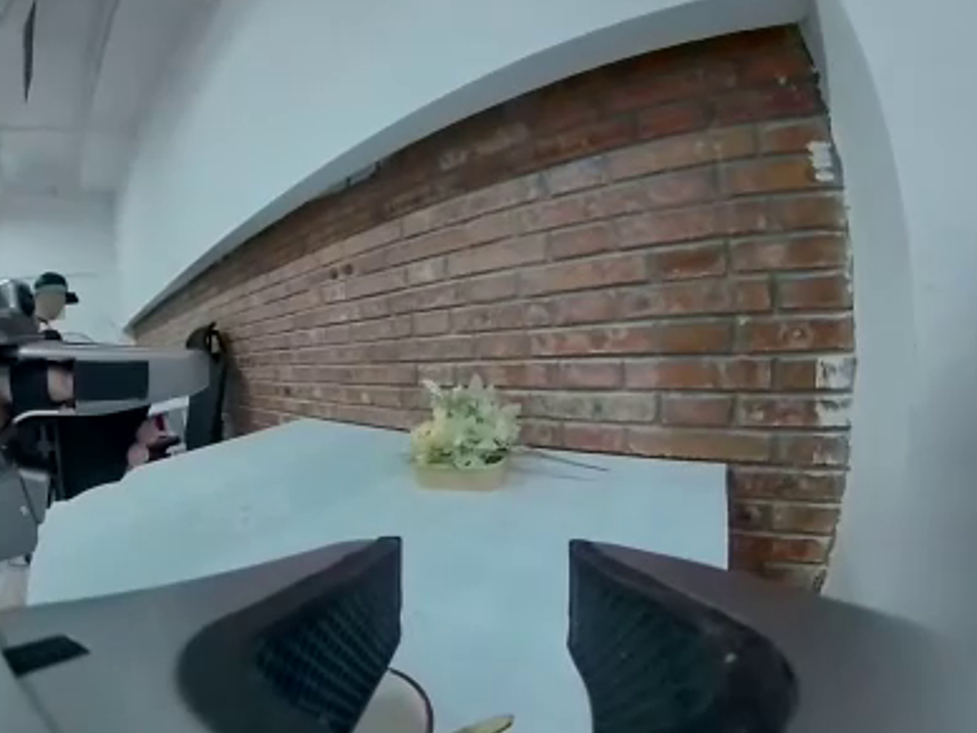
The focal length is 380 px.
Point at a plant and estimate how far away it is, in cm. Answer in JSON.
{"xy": [467, 426], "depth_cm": 60.3}
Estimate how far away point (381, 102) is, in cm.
66.9
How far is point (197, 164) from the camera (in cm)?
131.1
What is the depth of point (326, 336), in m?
1.08
